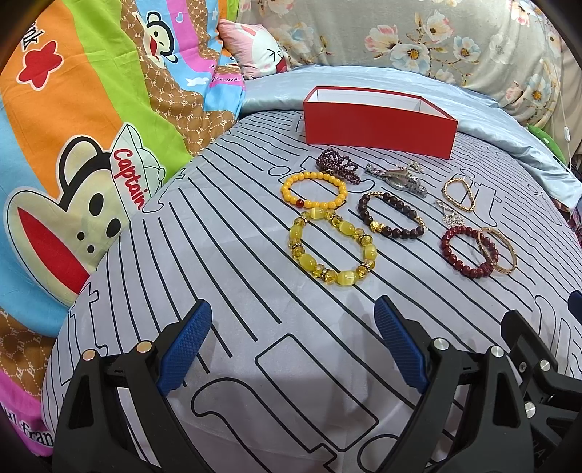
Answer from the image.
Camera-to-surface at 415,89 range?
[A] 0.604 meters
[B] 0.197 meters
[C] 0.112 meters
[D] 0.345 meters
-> A
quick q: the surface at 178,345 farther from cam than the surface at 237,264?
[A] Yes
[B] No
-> B
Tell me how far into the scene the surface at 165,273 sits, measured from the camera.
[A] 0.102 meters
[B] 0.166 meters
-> B
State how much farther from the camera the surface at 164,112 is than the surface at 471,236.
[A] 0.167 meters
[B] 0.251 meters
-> A
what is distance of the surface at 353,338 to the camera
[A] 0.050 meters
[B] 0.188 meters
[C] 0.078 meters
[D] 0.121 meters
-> D
